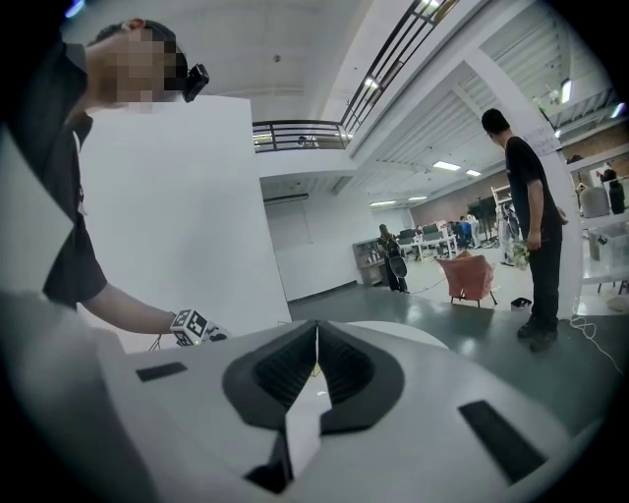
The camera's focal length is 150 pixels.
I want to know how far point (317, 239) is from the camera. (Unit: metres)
approximately 3.62 m
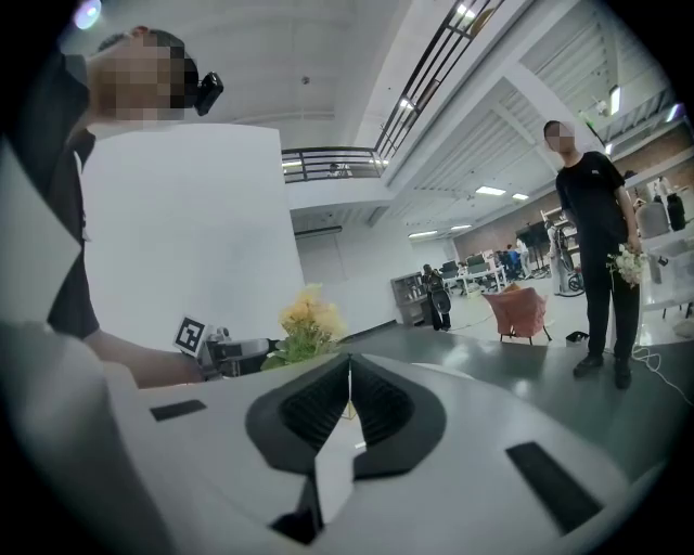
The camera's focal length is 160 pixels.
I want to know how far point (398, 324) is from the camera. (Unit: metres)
approximately 3.54 m
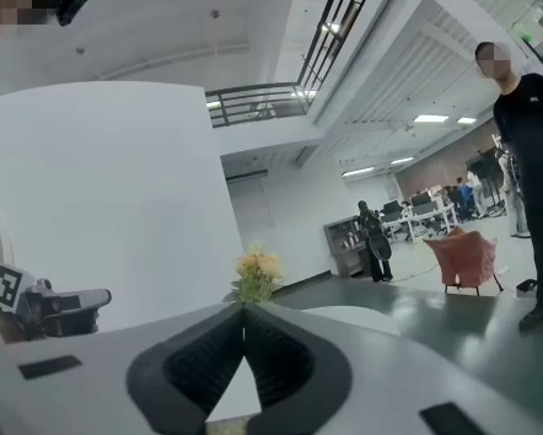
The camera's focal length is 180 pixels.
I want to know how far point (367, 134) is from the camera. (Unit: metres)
approximately 3.64 m
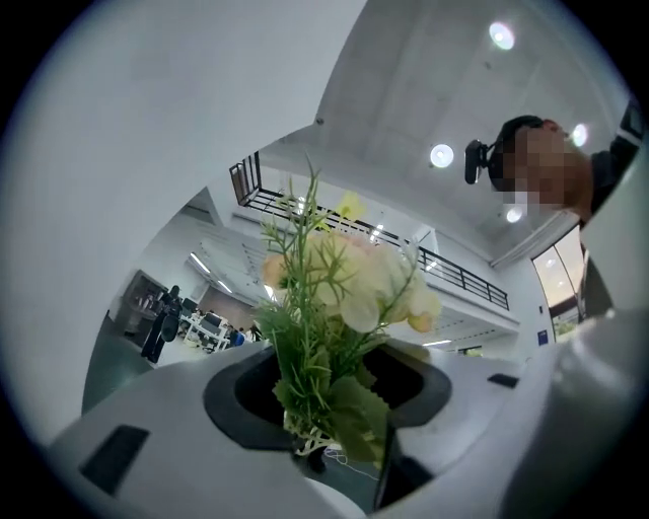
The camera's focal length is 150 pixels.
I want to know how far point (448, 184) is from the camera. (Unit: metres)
approximately 3.42 m
